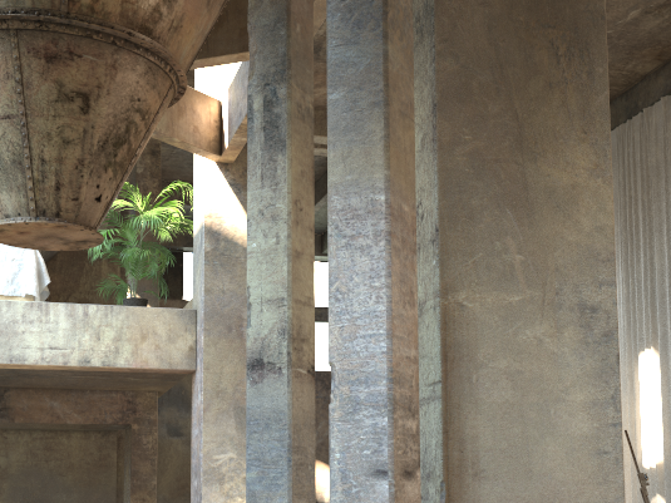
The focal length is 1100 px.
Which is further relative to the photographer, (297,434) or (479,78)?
(297,434)

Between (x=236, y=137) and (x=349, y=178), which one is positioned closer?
(x=349, y=178)

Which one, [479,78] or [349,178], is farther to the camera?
[479,78]

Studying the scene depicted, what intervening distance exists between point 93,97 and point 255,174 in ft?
4.78

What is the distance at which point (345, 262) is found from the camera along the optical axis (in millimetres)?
5116

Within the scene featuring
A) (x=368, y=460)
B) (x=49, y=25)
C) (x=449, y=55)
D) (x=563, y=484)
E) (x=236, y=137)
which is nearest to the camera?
(x=368, y=460)

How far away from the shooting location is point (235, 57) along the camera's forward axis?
10115mm

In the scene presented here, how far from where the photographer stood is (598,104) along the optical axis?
6.44 m

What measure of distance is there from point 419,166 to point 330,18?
3.88ft

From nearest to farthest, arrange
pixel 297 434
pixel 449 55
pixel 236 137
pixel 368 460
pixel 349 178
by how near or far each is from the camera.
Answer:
pixel 368 460, pixel 349 178, pixel 449 55, pixel 297 434, pixel 236 137

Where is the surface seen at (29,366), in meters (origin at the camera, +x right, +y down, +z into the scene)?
(-3.40, 1.29, 12.36)

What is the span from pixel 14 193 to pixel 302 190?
83.8 inches

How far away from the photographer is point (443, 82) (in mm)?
6180

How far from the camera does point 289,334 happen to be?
22.1 feet

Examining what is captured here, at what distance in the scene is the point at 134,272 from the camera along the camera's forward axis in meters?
13.6

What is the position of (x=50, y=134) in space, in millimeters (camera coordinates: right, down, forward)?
(-1928, -777, 7725)

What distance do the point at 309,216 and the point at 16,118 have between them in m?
2.16

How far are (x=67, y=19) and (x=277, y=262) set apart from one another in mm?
2211

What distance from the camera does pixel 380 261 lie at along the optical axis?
5027 mm

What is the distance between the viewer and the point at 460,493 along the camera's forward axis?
5.66 metres

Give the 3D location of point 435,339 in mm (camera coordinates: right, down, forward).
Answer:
(537, 470, 5871)

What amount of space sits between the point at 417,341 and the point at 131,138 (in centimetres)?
370

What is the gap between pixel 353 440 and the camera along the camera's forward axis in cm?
491
